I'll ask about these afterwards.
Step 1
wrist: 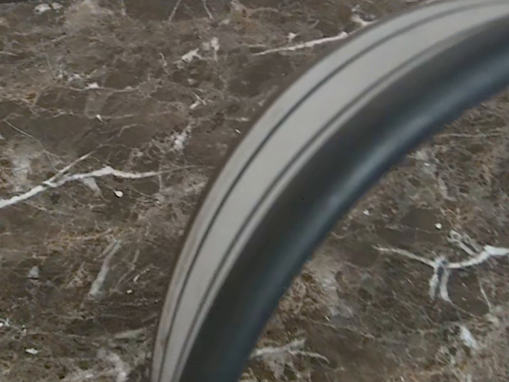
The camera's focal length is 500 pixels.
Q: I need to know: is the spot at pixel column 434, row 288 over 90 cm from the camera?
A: Nope.
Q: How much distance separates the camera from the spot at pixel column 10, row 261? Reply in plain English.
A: It's 34.5 cm away.
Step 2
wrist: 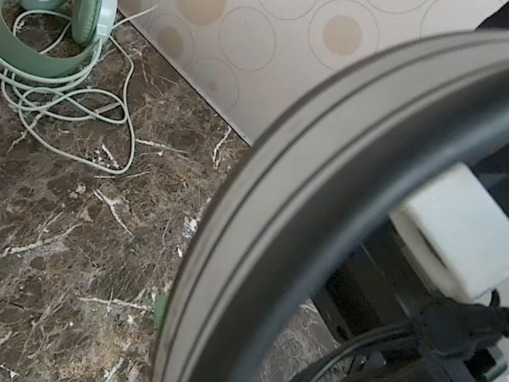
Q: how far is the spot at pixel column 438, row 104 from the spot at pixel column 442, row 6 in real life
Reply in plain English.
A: Somewhere around 70.3 cm.
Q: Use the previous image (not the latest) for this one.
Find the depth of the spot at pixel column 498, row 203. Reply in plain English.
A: Estimated at 44.5 cm.
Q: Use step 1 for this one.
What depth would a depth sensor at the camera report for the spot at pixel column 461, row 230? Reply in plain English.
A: It's about 42.7 cm away.
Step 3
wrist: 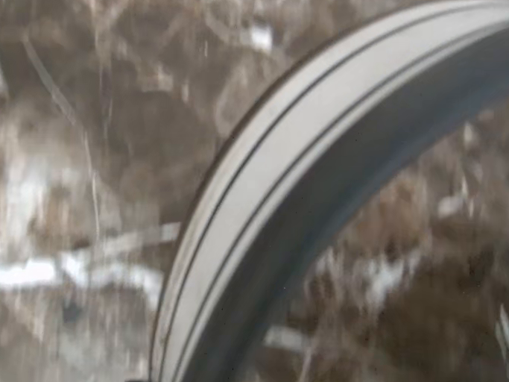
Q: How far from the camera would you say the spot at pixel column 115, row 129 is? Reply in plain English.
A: Around 16.2 cm.
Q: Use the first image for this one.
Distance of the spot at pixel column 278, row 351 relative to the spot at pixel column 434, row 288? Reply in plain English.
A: Just about 12.5 cm.
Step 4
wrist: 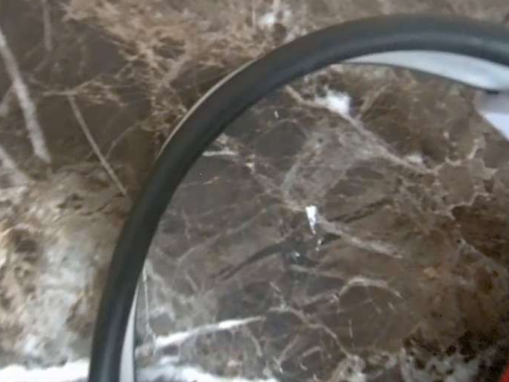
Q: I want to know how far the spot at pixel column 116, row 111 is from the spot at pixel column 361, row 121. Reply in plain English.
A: That's roughly 7.7 cm.
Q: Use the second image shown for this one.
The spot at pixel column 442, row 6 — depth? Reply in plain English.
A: I'd estimate 69.4 cm.
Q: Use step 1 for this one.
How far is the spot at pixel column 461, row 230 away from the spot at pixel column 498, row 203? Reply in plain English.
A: Estimated: 4.3 cm.
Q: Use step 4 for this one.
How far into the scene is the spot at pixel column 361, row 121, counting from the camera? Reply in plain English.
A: Roughly 16.5 cm from the viewpoint.
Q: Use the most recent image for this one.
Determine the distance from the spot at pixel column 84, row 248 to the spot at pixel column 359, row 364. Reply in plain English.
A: I get 9.3 cm.
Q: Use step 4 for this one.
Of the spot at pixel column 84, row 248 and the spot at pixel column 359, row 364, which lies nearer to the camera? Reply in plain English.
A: Closer: the spot at pixel column 84, row 248
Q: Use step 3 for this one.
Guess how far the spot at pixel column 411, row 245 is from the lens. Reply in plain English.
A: Its depth is about 20.3 cm.
